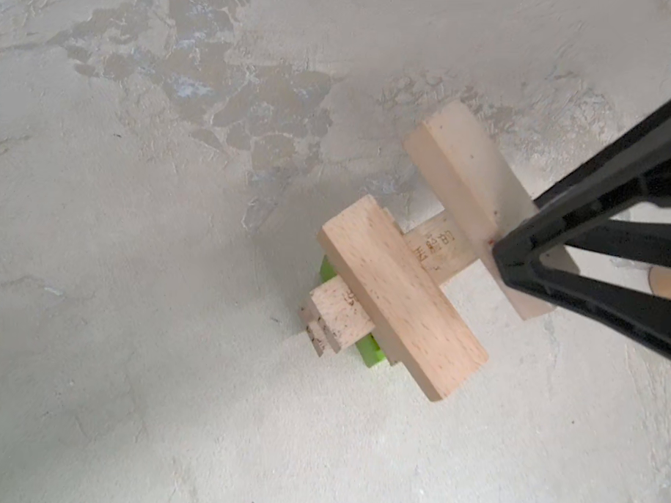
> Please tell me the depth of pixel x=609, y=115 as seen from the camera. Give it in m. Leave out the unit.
0.361
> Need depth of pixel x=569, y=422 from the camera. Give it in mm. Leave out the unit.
282
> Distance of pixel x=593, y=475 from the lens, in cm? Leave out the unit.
27.4
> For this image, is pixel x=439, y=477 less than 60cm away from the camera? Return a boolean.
true
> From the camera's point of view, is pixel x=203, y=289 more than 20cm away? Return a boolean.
true
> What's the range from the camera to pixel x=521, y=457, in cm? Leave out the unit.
27.2
